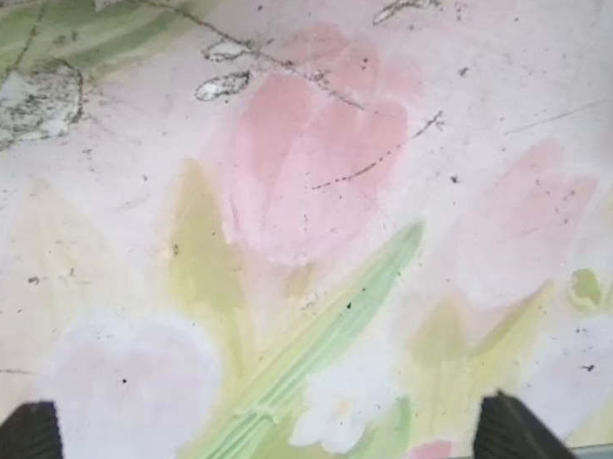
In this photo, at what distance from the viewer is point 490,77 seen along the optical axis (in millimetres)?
179

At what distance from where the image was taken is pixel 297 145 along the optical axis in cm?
16.6

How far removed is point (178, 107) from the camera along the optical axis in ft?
0.48

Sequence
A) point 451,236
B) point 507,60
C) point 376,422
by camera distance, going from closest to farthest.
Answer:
1. point 507,60
2. point 451,236
3. point 376,422

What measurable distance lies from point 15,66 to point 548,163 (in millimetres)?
175

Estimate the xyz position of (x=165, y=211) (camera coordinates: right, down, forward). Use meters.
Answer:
(-0.041, -0.006, 0.162)

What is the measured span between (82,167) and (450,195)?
12.0 centimetres

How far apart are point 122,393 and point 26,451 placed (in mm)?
103

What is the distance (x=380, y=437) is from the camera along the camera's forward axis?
0.25 meters

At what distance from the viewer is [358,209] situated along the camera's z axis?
0.19m

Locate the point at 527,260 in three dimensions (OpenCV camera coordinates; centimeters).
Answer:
(8.3, 0.9, 22.8)

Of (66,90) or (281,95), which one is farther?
(281,95)

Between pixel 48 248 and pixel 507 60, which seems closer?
pixel 48 248

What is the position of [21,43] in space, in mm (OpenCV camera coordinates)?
(-68, -41, 125)

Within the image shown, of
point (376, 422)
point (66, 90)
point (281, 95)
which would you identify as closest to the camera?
point (66, 90)

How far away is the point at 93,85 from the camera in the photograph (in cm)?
13.6

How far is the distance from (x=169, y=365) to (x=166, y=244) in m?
0.04

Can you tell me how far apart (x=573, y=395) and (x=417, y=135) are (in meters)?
0.16

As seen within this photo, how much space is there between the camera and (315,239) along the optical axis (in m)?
0.19

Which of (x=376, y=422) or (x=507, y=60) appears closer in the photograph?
(x=507, y=60)

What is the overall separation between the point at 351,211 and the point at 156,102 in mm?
73

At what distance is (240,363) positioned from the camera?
200mm

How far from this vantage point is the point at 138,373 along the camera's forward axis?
18.7cm
